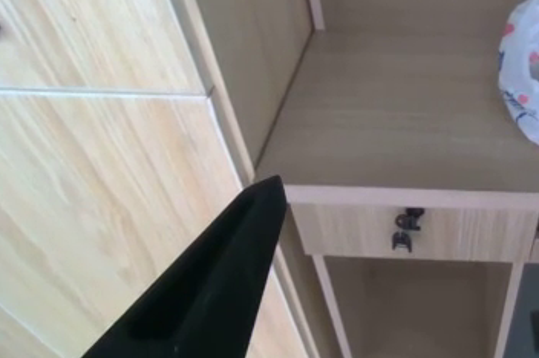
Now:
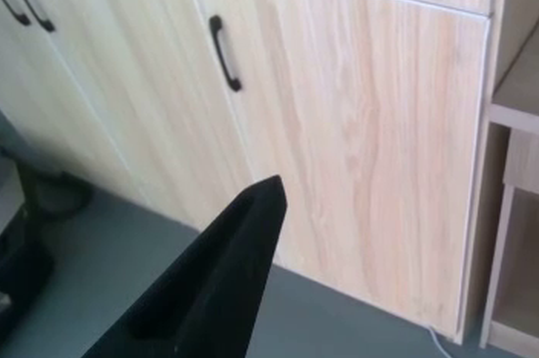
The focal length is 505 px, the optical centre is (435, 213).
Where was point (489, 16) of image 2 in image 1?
[207, 93]
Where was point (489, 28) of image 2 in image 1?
[213, 106]
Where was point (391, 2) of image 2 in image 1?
[81, 99]
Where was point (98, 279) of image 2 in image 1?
out of view
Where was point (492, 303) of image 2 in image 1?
out of view
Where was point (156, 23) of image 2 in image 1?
out of view
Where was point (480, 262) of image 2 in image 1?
[321, 327]
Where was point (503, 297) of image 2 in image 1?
[362, 350]
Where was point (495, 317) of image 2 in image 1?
out of view
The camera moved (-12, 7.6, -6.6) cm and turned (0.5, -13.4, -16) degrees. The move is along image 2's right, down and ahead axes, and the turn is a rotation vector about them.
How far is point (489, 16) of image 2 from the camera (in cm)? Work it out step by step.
In image 1: (207, 93)
Lens distortion: small
Corrected for the turn = (207, 93) rotated by (-0.5, 13.4, 16) degrees = (374, 67)
Shift in x = 374 − 489 = -115 px
Pixels from centre = 374 − 435 = -61 px
Depth = (focal length × move right − pixels from centre × move ahead) / shift = (505 × (-12) − (-61) × (-6.6)) / (-115) = (-6060 − 402.6) / (-115) = -6462.6 / (-115) = 56.2 cm
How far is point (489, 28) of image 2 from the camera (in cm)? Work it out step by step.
In image 1: (213, 106)
Lens distortion: small
Corrected for the turn = (213, 106) rotated by (-0.5, 13.4, 16) degrees = (376, 80)
Shift in x = 376 − 489 = -113 px
Pixels from centre = 376 − 435 = -59 px
Depth = (focal length × move right − pixels from centre × move ahead) / shift = (505 × (-12) − (-59) × (-6.6)) / (-113) = (-6060 − 389.4) / (-113) = -6449.4 / (-113) = 57.1 cm
